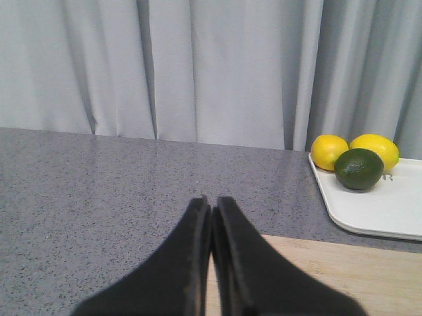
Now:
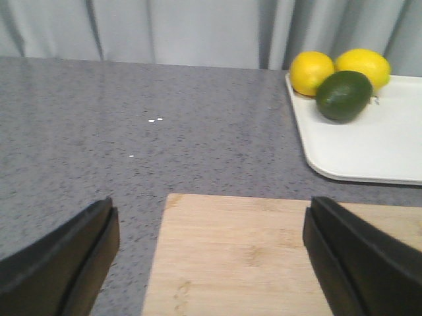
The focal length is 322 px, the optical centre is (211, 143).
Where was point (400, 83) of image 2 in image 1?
[410, 165]
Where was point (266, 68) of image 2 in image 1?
[291, 149]
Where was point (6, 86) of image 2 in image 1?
[81, 153]
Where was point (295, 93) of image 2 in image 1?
[316, 168]
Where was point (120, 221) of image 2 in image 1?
hidden
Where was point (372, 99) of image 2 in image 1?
[387, 176]
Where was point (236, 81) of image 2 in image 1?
[266, 158]
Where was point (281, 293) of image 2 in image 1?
hidden
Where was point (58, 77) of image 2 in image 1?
[121, 149]
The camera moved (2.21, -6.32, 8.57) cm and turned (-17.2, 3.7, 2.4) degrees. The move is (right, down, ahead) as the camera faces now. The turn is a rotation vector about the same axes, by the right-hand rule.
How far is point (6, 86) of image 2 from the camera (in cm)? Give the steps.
In image 1: (81, 153)
Lens distortion: small
With the camera's turn undone = (81, 153) rotated by (17.2, -3.7, -2.4) degrees = (49, 59)
Parallax in x = 49 − 6 = 43 px
Pixels from centre = 49 − 211 = -162 px
Depth = (focal length × move right − pixels from centre × move ahead) ÷ parallax = (322 × 2.21 − (-162) × 8.57) ÷ 43 = (711.62 − (-1388.34)) ÷ 43 = 2099.96 ÷ 43 = 48.8 cm
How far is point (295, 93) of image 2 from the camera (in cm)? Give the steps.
In image 1: (316, 168)
Lens distortion: small
With the camera's turn undone = (316, 168) rotated by (17.2, -3.7, -2.4) degrees = (294, 66)
Parallax in y = 66 − 93 = -27 px
Pixels from centre = 66 − 143 = -77 px
Depth = (focal length × move down − pixels from centre × move ahead) ÷ parallax = (322 × (-6.32) − (-77) × 8.57) ÷ (-27) = (-2035.04 − (-659.89)) ÷ (-27) = -1375.15 ÷ (-27) = 50.9 cm
